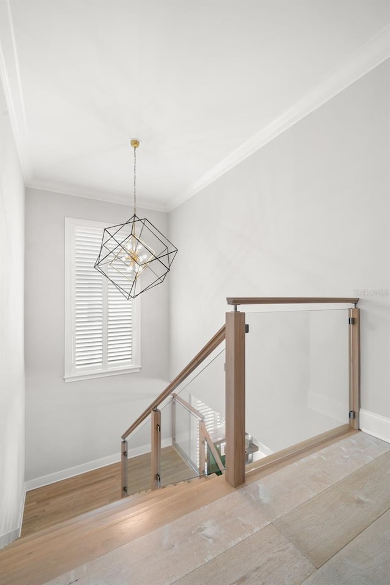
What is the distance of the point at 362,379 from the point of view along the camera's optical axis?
187cm

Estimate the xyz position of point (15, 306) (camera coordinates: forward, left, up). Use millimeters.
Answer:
(2605, 1637, -131)

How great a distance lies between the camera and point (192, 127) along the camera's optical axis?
8.35 feet

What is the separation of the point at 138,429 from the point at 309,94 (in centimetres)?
322

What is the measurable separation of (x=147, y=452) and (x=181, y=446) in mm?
562

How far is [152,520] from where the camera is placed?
1.18 m

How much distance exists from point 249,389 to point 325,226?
134 centimetres

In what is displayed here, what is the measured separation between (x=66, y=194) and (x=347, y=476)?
13.4 ft

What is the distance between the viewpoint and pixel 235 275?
120 inches

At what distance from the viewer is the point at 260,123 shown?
2.48m

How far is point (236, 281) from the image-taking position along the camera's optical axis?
303cm

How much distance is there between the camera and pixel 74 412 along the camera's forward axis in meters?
3.83

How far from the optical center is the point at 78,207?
12.7 feet

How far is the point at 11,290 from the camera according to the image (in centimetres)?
234

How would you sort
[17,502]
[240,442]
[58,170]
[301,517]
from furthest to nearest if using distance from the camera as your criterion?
[58,170] → [17,502] → [240,442] → [301,517]

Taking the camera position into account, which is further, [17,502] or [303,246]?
[17,502]

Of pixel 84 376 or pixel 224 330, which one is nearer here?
pixel 224 330

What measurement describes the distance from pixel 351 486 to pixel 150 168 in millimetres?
3332

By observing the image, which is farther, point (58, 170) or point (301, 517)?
point (58, 170)

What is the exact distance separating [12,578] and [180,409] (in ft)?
4.36

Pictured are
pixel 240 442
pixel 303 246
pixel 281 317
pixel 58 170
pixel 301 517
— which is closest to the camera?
pixel 301 517

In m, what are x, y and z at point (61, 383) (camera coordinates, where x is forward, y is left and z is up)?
(3.75, 1.75, -1.20)

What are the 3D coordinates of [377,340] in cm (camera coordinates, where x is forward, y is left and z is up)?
(179, -115, -30)
